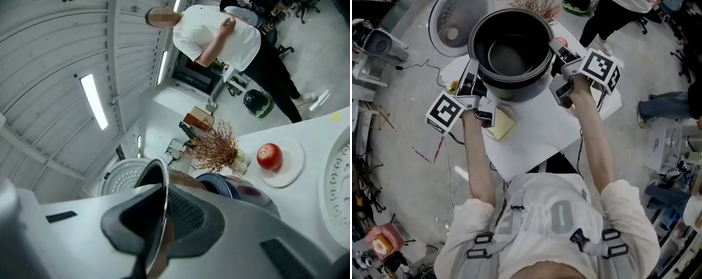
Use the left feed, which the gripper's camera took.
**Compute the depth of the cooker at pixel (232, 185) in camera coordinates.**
6 inches

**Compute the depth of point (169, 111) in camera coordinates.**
134 inches

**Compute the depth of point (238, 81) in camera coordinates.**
82 inches

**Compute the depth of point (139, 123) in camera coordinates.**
176 inches

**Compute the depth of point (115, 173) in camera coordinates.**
12 inches

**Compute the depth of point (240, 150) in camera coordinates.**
14 inches

